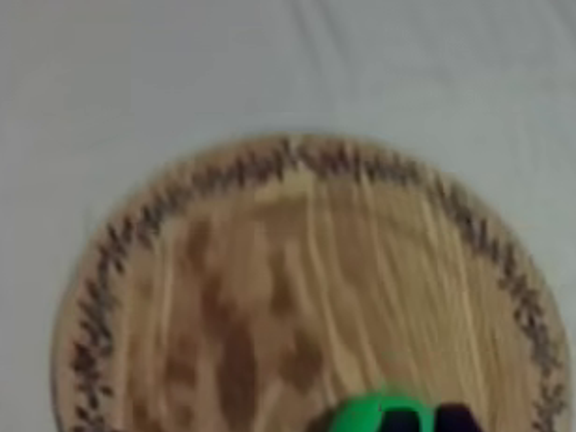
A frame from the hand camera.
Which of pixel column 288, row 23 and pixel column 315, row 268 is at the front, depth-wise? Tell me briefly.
Looks like pixel column 315, row 268.
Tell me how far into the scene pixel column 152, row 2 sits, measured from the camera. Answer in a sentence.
I'd say 0.567 m.
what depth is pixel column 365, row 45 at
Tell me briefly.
Somewhere near 0.568 m.
